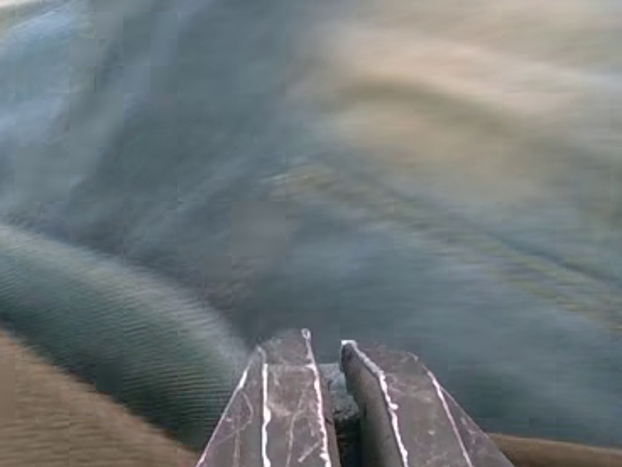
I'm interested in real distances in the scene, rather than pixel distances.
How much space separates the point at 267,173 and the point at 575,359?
0.301ft

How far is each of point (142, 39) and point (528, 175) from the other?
13.4 cm

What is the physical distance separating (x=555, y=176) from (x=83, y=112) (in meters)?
0.146

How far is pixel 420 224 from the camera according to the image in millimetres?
163

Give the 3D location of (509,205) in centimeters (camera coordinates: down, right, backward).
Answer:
(-0.6, 4.7, -16.0)

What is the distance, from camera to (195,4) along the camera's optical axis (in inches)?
8.76

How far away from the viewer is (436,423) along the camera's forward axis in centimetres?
7.1

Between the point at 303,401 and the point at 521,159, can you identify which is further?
the point at 521,159

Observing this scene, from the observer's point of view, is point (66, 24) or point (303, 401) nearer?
point (303, 401)

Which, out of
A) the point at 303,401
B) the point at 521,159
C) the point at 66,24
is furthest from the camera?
the point at 66,24

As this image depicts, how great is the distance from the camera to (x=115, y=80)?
21.8 centimetres

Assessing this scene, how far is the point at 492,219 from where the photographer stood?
0.159 meters

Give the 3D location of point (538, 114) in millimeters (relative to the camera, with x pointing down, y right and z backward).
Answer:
(-30, 58, -174)

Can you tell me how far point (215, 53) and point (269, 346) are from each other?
147mm

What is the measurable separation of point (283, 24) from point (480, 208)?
9.2 centimetres

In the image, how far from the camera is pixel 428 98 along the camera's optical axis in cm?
18.6

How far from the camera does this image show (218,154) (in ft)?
0.626

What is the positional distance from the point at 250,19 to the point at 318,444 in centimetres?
17.4

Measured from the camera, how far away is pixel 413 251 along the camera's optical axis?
0.159 meters

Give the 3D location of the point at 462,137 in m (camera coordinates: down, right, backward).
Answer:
(-0.025, 0.039, -0.176)

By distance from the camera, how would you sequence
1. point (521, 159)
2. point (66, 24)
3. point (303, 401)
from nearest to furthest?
point (303, 401) → point (521, 159) → point (66, 24)

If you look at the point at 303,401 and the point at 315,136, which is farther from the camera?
the point at 315,136

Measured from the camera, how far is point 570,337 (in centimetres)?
13.8
